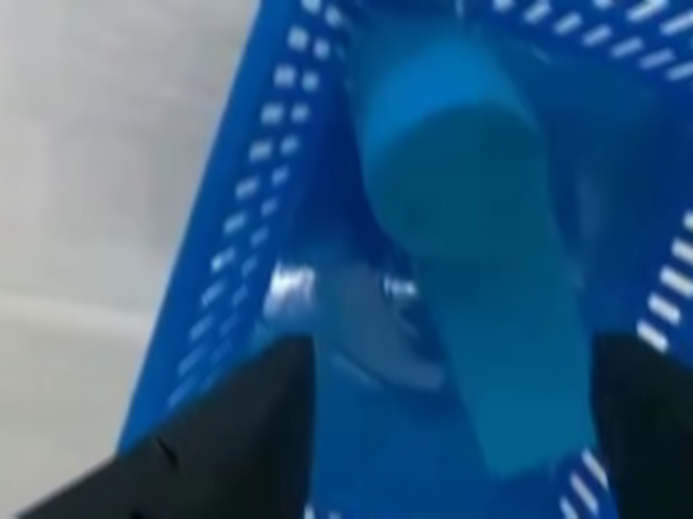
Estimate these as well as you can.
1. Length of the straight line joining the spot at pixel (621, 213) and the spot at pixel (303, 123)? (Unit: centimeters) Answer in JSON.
{"result_cm": 8}
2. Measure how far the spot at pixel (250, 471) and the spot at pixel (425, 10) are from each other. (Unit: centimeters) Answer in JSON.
{"result_cm": 11}
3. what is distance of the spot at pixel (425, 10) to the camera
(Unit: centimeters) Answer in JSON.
{"result_cm": 16}
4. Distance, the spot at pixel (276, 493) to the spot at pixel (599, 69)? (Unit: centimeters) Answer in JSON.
{"result_cm": 14}
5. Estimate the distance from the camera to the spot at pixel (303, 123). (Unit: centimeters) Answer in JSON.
{"result_cm": 16}
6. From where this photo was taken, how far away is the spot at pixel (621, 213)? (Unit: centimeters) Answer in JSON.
{"result_cm": 19}
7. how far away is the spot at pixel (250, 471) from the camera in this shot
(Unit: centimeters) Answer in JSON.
{"result_cm": 7}
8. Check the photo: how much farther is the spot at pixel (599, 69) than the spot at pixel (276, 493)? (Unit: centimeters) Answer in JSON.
{"result_cm": 10}
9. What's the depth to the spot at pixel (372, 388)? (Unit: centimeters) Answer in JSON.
{"result_cm": 20}
